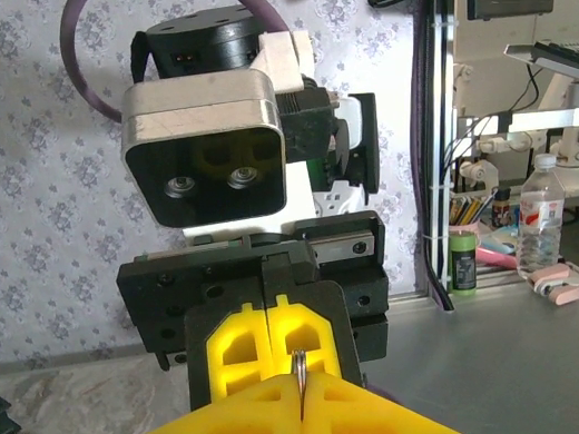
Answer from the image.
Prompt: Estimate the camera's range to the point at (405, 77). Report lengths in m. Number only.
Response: 0.679

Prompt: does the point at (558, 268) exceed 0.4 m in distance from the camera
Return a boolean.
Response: True

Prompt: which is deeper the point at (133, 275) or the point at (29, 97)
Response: point at (29, 97)

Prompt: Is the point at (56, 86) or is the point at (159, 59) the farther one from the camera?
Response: point at (56, 86)

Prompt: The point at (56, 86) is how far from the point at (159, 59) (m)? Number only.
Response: 0.537

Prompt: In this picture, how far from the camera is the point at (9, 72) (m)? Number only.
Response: 0.625

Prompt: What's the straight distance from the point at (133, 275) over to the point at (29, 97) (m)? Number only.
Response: 0.616

